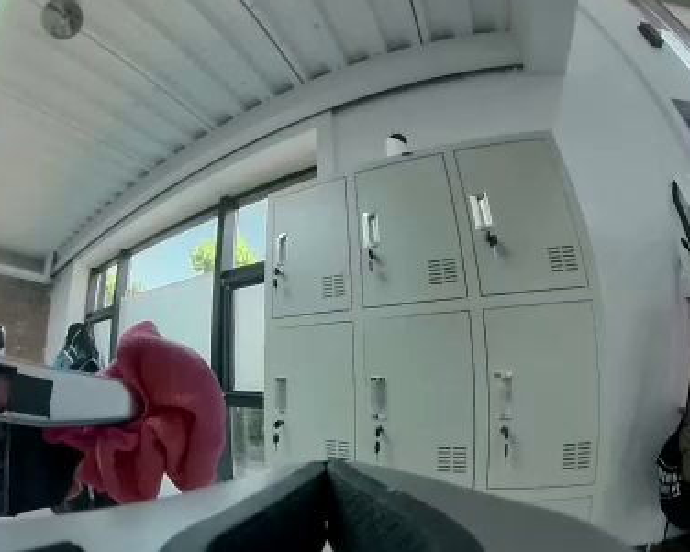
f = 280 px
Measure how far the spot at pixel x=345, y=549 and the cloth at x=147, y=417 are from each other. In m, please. 0.133
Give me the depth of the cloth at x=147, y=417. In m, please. 0.126
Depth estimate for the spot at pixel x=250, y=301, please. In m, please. 1.831
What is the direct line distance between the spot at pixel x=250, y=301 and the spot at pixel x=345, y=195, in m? 1.247
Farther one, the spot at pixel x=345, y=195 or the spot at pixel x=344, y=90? spot at pixel x=344, y=90
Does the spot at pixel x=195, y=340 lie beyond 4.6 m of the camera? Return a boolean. false
